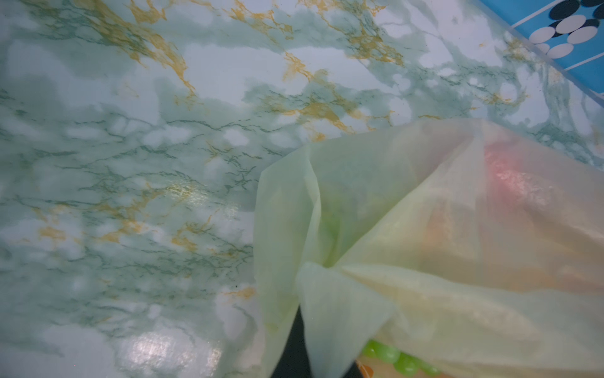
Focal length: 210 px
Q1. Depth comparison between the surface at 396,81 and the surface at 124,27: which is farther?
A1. the surface at 396,81

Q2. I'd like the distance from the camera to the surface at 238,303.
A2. 15.5 cm

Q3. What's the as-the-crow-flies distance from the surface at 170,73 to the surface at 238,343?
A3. 18.8 cm

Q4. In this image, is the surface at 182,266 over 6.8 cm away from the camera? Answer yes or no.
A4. yes

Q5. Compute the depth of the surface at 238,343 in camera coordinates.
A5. 15.3 cm

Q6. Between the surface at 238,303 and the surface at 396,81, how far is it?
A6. 22.7 cm

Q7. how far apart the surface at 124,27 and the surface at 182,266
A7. 15.8 cm

